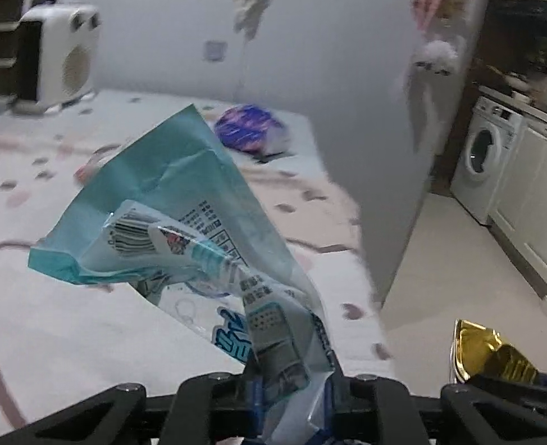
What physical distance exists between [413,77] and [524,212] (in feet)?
5.296

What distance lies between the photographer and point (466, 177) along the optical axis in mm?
2865

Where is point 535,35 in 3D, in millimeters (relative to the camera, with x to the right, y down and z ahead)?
(2093, -1589, 2683)

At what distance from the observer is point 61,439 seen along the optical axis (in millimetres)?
70

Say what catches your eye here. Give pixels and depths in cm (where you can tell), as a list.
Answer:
- washing machine (484, 157): 266.2 cm
- crumpled light-blue plastic snack bag (189, 228)

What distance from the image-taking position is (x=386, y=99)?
3.557 feet

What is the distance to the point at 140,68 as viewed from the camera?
1054mm

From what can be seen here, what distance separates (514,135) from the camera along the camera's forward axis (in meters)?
2.326

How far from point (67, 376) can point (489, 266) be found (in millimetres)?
2325

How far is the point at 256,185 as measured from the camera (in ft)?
1.920

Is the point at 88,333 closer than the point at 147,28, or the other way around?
the point at 88,333

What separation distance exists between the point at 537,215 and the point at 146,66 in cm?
212.2

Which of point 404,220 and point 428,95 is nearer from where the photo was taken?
point 428,95

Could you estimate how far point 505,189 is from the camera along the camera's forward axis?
7.912 ft

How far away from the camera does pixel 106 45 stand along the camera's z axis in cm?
102.1

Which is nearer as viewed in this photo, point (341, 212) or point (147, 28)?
point (341, 212)

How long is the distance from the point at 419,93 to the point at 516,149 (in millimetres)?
1688

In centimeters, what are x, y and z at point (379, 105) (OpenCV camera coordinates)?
(28.5, -32.4, 109.2)
